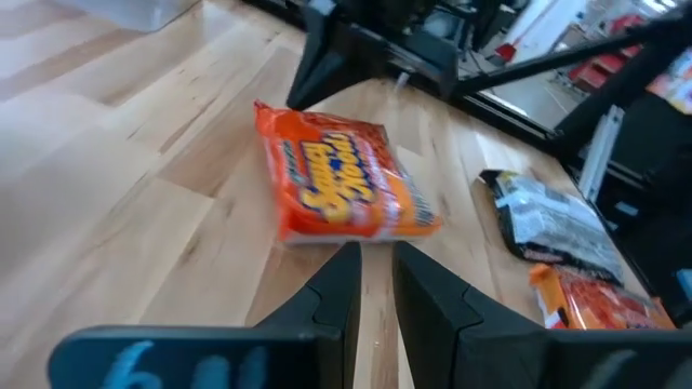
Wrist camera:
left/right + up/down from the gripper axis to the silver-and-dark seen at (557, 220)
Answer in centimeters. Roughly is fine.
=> Right by 19 centimeters; down by 8 centimeters.
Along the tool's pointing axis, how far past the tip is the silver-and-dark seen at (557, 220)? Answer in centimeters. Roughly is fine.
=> 21 centimeters.
